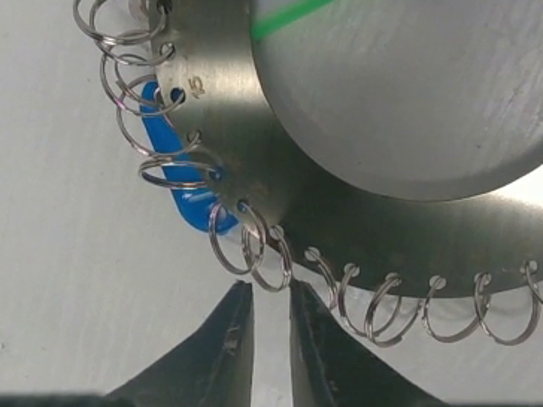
Input: How much larger is the depth of the spot at column 30, row 322 than that of the spot at column 433, row 32? Answer in a sentence.
Output: The depth gap between the spot at column 433, row 32 and the farther spot at column 30, row 322 is 6.4 cm.
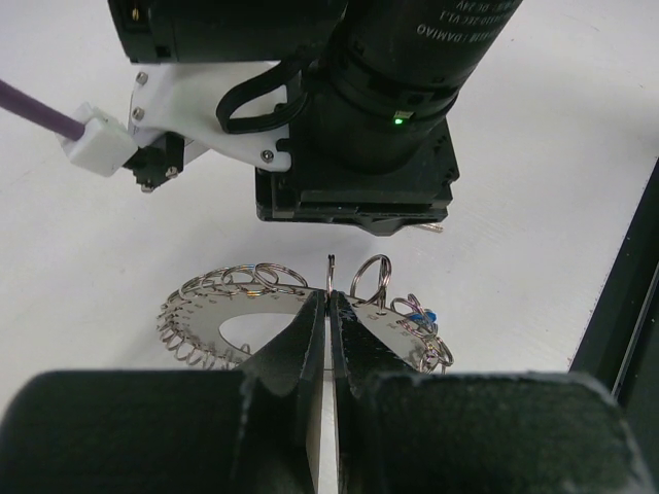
Input: How much larger is the depth of the spot at column 623, row 57 than that of the spot at column 281, row 204? Answer in a sentence.
Output: The depth gap between the spot at column 281, row 204 and the farther spot at column 623, row 57 is 26.2 cm.
